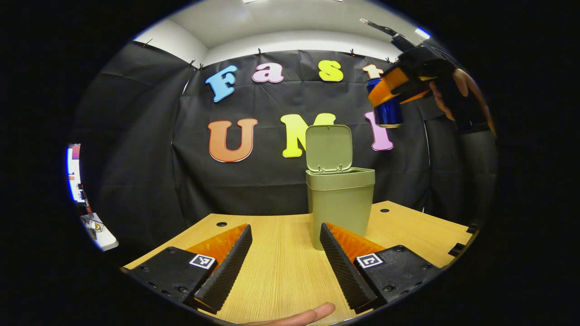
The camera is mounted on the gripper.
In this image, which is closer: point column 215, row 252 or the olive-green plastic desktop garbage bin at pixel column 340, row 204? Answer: point column 215, row 252
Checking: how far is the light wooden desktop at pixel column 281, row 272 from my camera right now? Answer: about 0.274m
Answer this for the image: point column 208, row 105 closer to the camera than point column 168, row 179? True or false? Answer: false
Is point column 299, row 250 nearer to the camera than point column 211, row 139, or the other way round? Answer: point column 299, row 250
